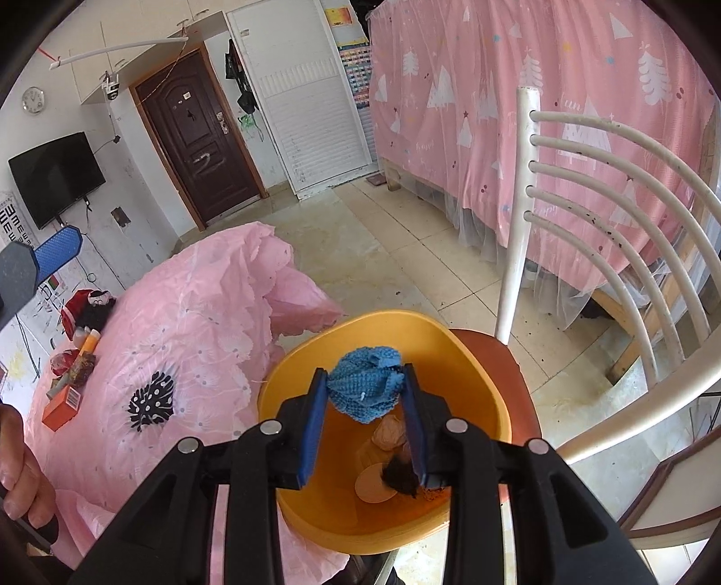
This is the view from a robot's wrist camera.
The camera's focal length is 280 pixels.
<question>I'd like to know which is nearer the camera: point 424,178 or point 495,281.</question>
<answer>Point 495,281.</answer>
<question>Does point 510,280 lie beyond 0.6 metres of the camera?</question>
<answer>No.</answer>
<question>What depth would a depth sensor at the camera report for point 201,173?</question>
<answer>2.36 metres.</answer>
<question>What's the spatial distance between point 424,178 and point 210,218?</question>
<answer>2.43 metres.</answer>
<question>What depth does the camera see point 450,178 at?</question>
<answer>1.21 metres.</answer>
